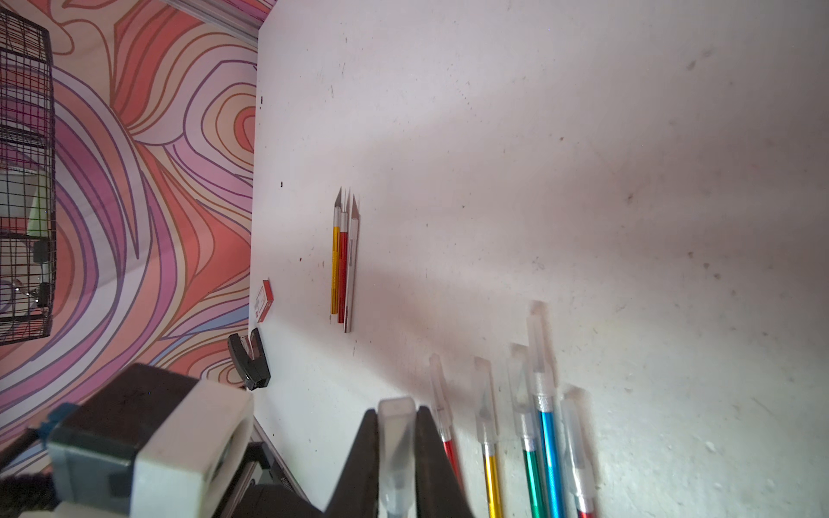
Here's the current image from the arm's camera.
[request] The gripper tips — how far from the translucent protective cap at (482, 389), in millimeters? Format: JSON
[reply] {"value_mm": 121}
